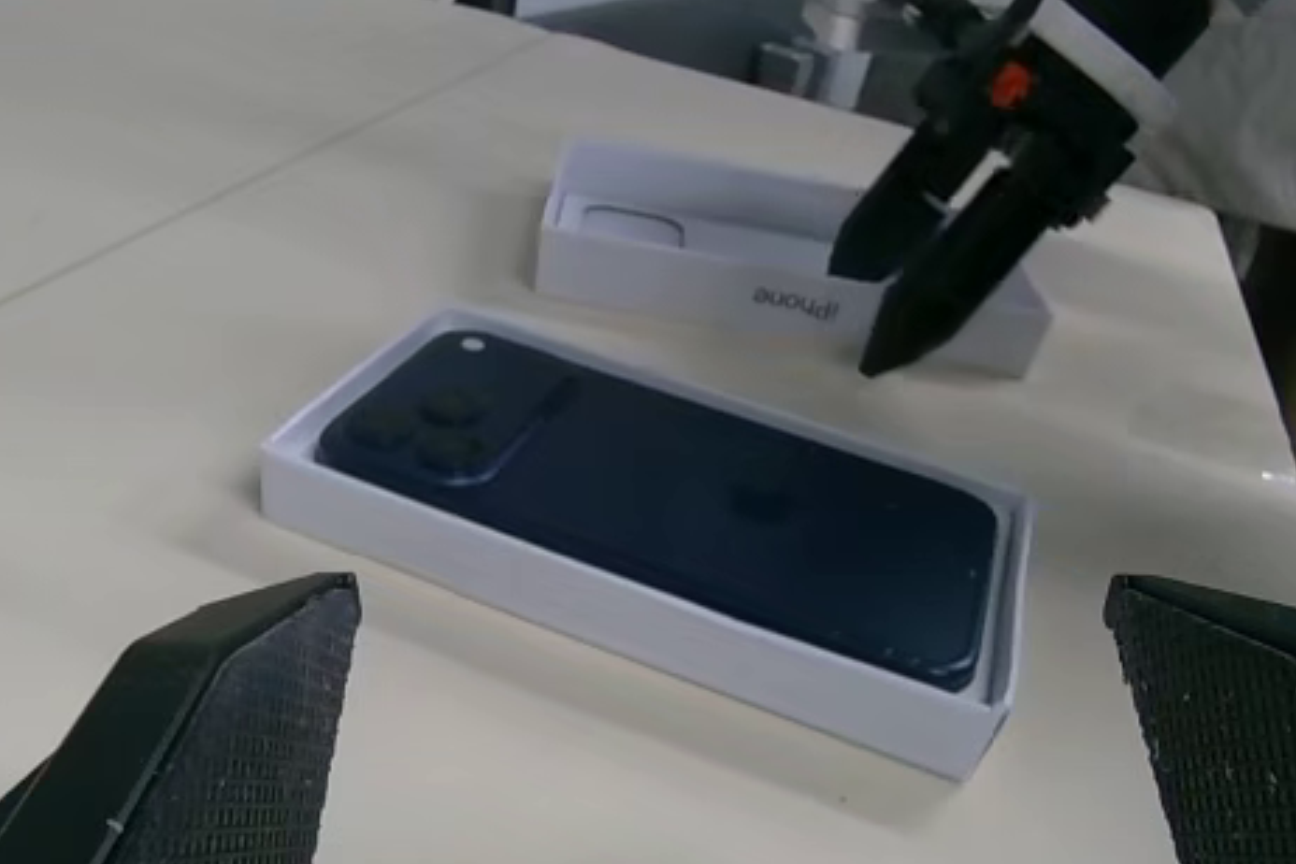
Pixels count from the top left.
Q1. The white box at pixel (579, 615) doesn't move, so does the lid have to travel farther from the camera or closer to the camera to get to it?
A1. closer

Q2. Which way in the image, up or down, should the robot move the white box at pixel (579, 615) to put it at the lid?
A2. up

